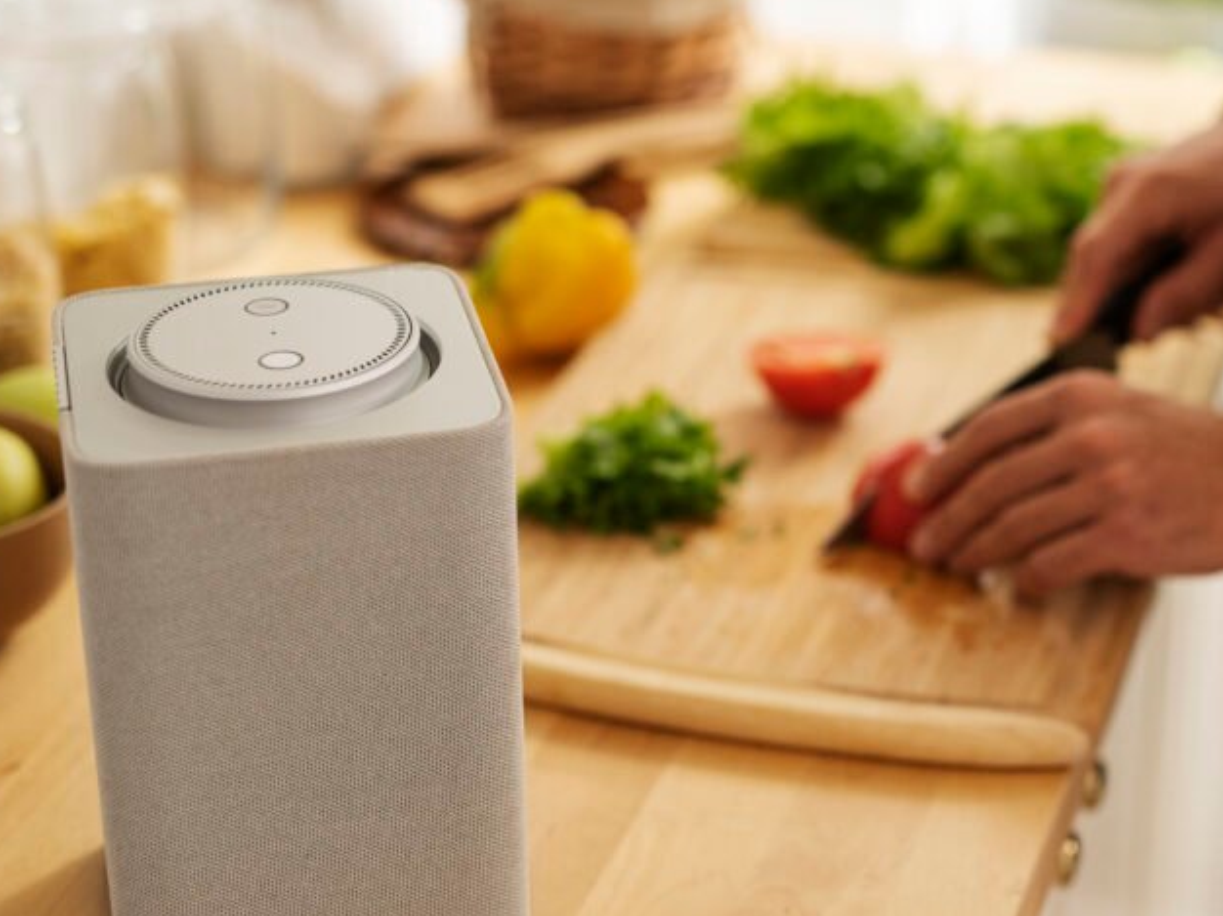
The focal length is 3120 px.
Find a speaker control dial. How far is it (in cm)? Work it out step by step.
Location: (274, 352)
Edge pixels: (122, 364), (430, 344)
Span in pixels = √((430 - 122)² + (364 - 344)²) = 309 px
Actual span ≈ 11.5 cm
Distance from the camera = focal length × actual span / span in pixels = 3120 × 11.5 / 309 = 116.1 cm
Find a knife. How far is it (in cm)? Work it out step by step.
Location: (1052, 364)
Edge pixels: (823, 547), (1184, 252)
Span in pixels = √((1184 - 823)² + (547 - 252)²) = 466 px
Actual span ≈ 23.5 cm
Distance from the camera = focal length × actual span / span in pixels = 3120 × 23.5 / 466 = 157.3 cm
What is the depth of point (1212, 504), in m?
1.447
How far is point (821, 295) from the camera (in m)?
1.818
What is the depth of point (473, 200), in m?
1.880
